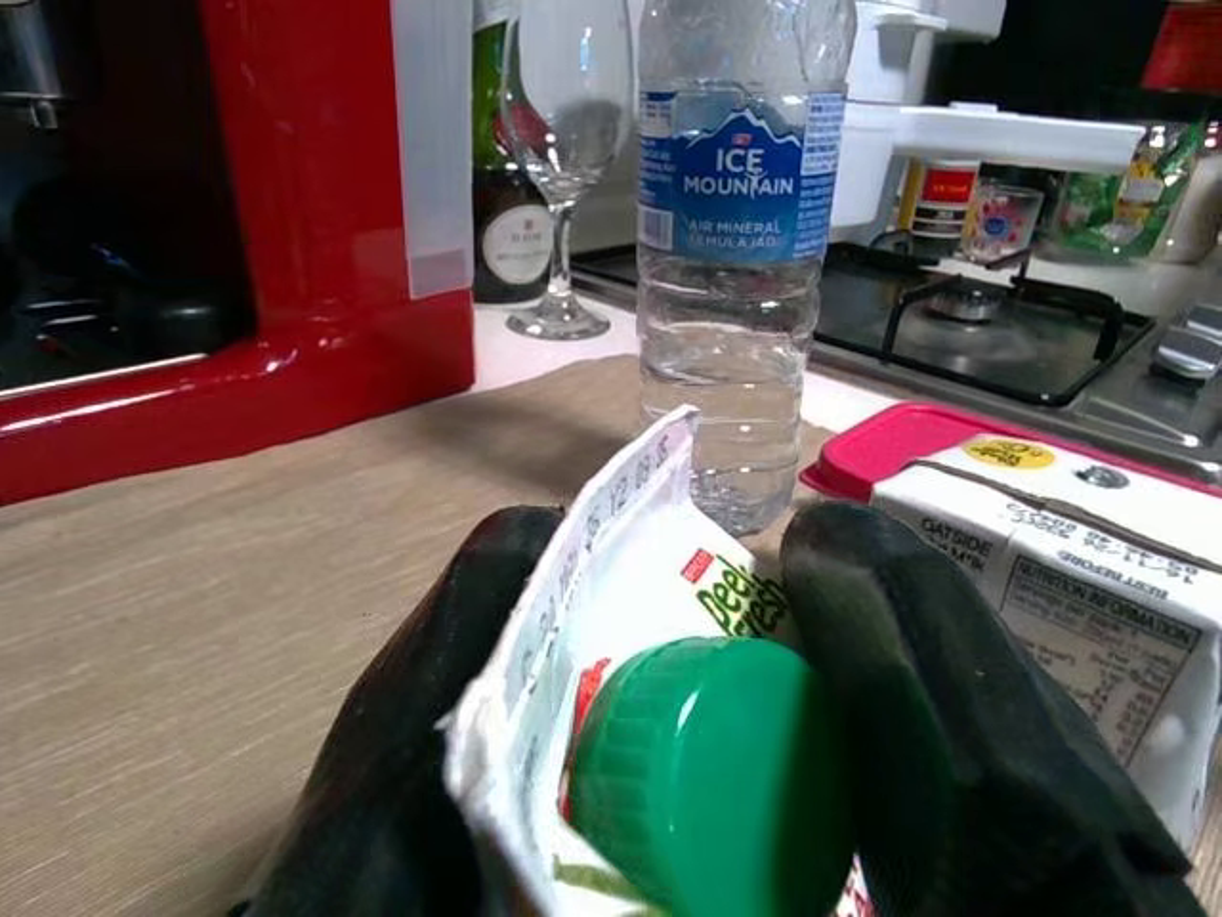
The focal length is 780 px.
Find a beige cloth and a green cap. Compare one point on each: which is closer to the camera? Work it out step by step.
Beige cloth: at (193, 612), depth: about 22.6 cm
Green cap: at (707, 782), depth: about 6.6 cm
Compare the depths: 6.6 < 22.6
Answer: green cap
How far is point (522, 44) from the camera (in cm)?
48.1
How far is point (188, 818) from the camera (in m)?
0.17
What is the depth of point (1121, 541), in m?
0.10
